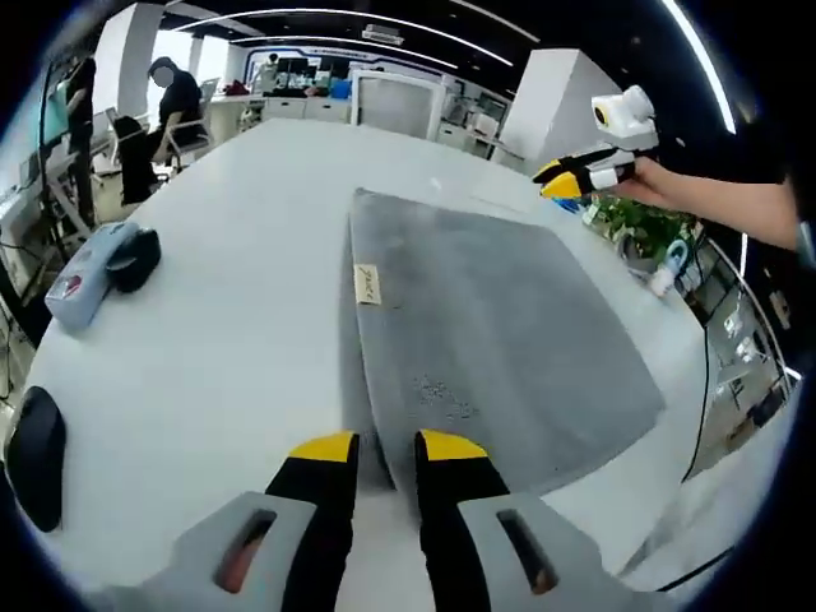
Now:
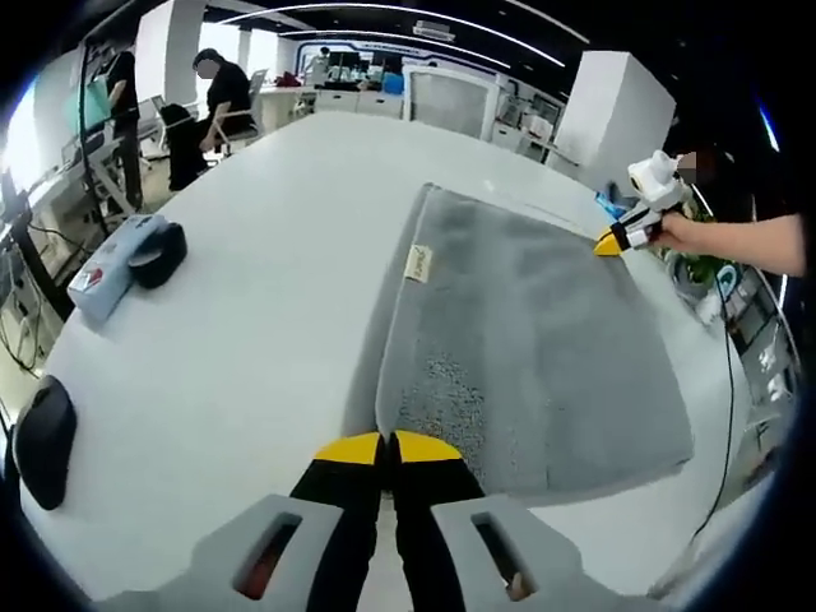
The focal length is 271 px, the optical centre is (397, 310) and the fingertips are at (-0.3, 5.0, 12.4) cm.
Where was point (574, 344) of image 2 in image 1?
[535, 329]
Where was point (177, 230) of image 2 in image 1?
[151, 234]
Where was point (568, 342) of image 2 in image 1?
[529, 328]
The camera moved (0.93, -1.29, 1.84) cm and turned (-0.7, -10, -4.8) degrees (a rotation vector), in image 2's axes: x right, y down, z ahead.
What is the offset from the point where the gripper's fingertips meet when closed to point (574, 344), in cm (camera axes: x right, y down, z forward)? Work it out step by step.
In image 1: (535, 329)
Lens distortion: too large to triangulate
Estimated depth ≈ 18.4 cm
Right of the camera ≈ 14.4 cm
Down from the camera ≈ 2.8 cm
From the fingertips = (right, down, depth) - fingertips = (14.4, 2.8, 18.4) - (-0.3, 5.0, 12.4) = (14.7, -2.2, 6.0) cm
Between the fingers? no
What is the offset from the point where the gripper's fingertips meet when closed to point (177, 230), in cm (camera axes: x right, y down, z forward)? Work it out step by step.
In image 1: (151, 234)
Lens distortion: too large to triangulate
Estimated depth ≈ 15.8 cm
Right of the camera ≈ -17.8 cm
Down from the camera ≈ -6.5 cm
From the fingertips = (right, down, depth) - fingertips = (-17.8, -6.5, 15.8) - (-0.3, 5.0, 12.4) = (-17.5, -11.5, 3.4) cm
Between the fingers? no
